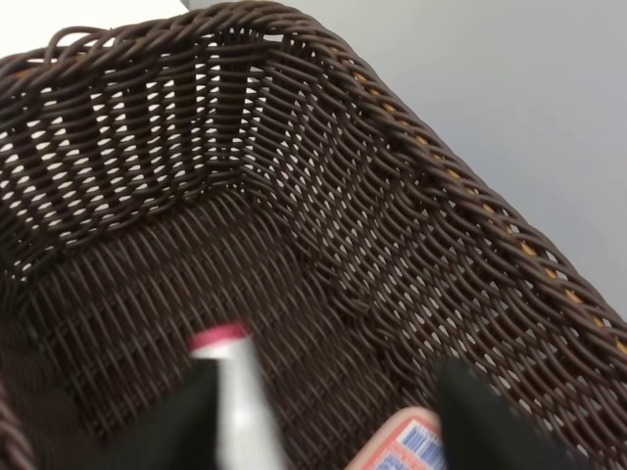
> Determine how far the end effector tips are from the pink bottle at (407, 445).
It measures 151 millimetres.
